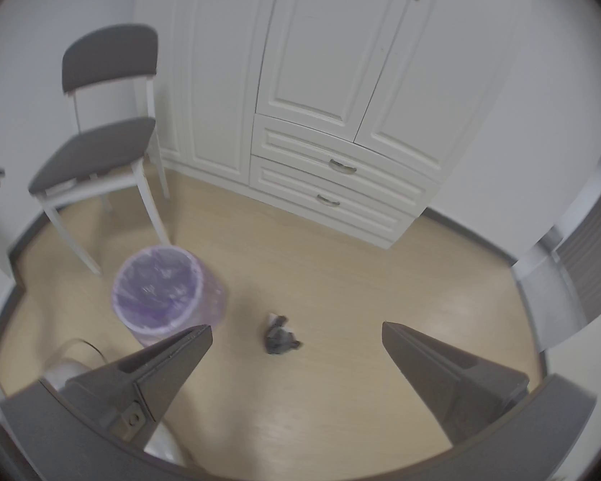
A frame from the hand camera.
[INFO] the surface at <299, 405> camera distance (meters): 0.451
[INFO] shallower of the surface at <439, 137> and the surface at <331, 230>: surface at <439, 137>
[INFO] distance between the surface at <299, 405> and the surface at <204, 371> (meters): 0.303
[INFO] closest between the surface at <251, 190> and the surface at <233, 380>: surface at <233, 380>
[INFO] farther-by the surface at <418, 223> vs the surface at <204, 371> (meters): 0.783
